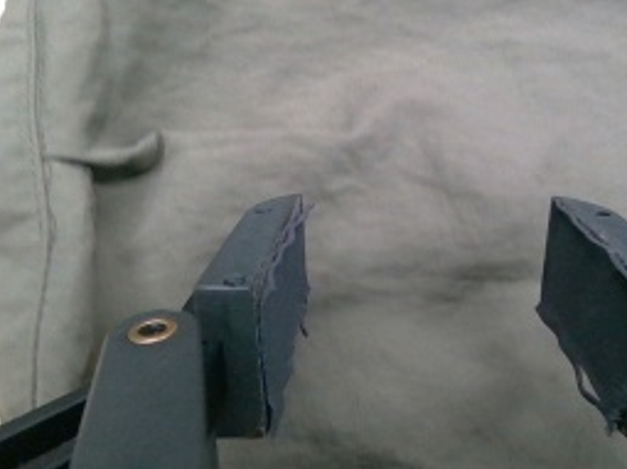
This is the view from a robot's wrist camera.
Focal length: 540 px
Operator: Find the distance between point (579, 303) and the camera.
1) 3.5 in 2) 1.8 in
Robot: 1) 3.5 in
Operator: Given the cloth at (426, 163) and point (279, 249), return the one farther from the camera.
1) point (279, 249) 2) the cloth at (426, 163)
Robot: 2) the cloth at (426, 163)
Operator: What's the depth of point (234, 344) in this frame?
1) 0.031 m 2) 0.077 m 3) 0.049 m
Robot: 2) 0.077 m
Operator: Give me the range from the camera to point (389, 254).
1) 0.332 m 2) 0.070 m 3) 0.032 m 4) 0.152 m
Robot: 4) 0.152 m
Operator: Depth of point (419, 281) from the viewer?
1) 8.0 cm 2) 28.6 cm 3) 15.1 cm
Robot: 3) 15.1 cm
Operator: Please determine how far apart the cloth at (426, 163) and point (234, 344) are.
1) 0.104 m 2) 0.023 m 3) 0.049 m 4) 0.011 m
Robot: 1) 0.104 m
